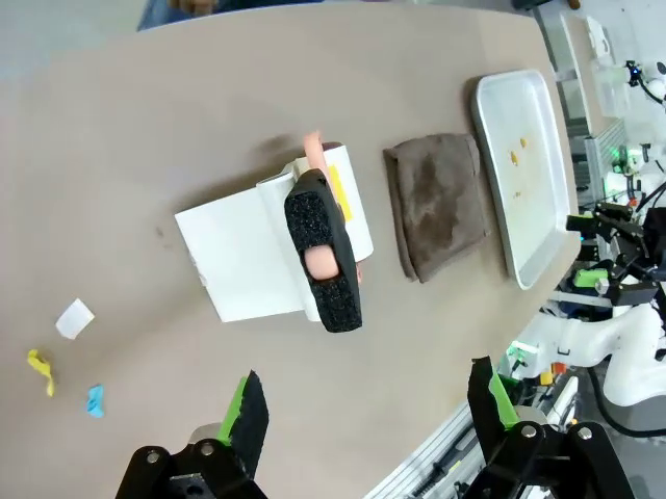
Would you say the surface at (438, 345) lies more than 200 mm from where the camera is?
Yes
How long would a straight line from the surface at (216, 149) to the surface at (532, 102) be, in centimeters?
63 cm
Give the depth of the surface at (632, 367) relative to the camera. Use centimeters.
63 cm
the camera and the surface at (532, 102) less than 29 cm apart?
No
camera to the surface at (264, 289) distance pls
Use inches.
11 in
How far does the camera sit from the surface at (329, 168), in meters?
0.30 m
